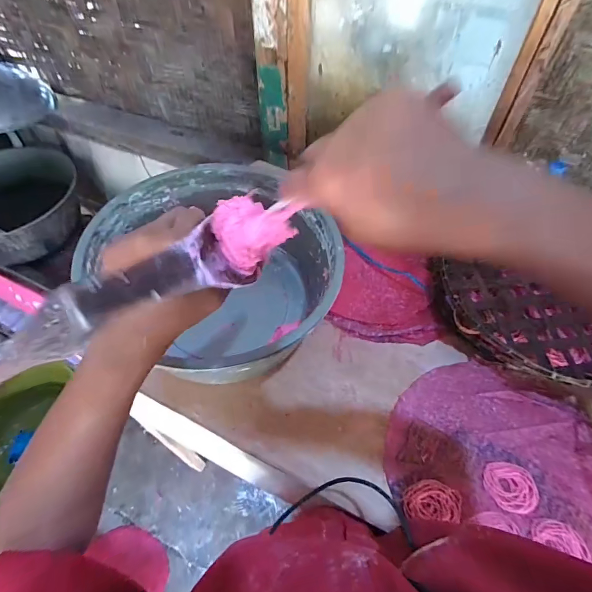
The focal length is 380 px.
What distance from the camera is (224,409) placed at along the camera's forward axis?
644 millimetres

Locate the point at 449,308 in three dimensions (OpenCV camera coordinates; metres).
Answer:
(0.290, 0.023, 0.710)

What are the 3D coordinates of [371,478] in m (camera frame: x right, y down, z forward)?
(0.116, 0.281, 0.576)

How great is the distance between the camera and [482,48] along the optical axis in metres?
0.741

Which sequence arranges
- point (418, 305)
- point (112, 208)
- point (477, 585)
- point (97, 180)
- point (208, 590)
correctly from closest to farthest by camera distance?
point (477, 585), point (208, 590), point (112, 208), point (418, 305), point (97, 180)

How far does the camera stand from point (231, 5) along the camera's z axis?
0.916m

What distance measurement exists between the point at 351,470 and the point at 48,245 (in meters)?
1.210

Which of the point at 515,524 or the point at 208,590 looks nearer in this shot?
the point at 208,590

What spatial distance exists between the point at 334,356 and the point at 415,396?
15.6cm

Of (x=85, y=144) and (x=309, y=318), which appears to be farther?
(x=85, y=144)

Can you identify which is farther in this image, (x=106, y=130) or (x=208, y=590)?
(x=106, y=130)

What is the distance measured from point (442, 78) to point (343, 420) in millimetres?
749

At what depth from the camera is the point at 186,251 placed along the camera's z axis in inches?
10.18

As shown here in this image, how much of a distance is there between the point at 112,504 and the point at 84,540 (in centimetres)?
131.8

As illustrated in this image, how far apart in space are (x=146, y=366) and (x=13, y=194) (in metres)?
1.423

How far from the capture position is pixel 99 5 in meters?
1.094

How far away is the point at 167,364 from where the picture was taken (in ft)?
1.611

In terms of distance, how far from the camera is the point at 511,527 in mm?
535

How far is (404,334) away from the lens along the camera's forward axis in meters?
0.711

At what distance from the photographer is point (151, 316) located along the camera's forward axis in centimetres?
30.5

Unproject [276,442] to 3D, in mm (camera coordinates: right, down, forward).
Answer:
(-32, 241, 619)

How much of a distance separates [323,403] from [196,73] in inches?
40.32

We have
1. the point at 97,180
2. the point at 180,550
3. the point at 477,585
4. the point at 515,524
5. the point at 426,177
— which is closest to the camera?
the point at 426,177
